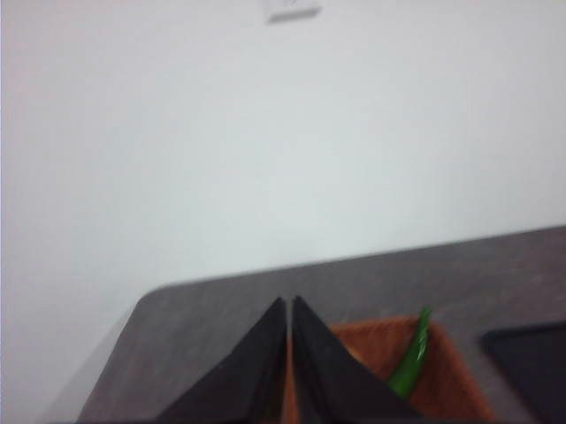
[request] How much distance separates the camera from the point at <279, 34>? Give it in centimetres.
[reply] about 65.7 cm
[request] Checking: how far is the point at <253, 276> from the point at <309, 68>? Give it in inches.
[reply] about 16.1 in
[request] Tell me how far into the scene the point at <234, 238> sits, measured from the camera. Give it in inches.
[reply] about 30.7 in
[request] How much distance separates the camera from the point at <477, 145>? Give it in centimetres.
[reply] about 75.5 cm
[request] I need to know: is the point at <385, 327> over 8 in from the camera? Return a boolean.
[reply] true
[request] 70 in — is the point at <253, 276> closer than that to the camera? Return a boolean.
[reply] true
